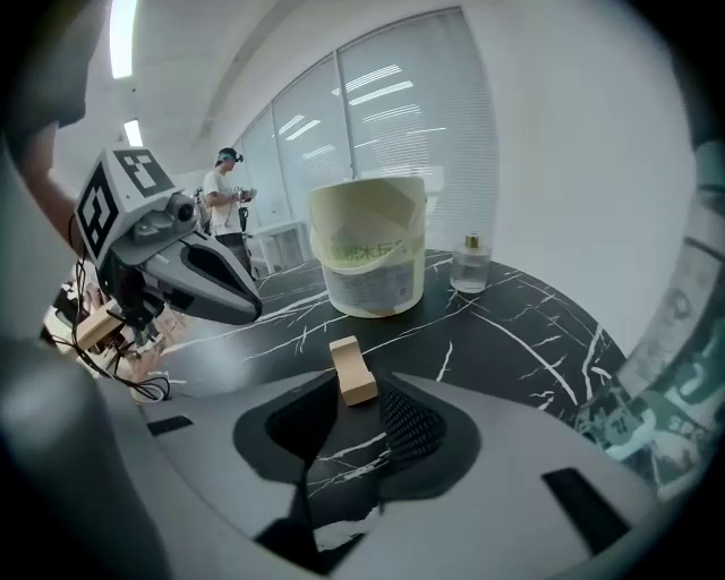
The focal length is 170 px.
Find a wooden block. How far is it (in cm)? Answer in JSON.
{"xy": [355, 372], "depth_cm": 15.3}
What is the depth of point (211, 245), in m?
0.145
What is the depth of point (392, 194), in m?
0.174
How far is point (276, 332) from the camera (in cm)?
24.9
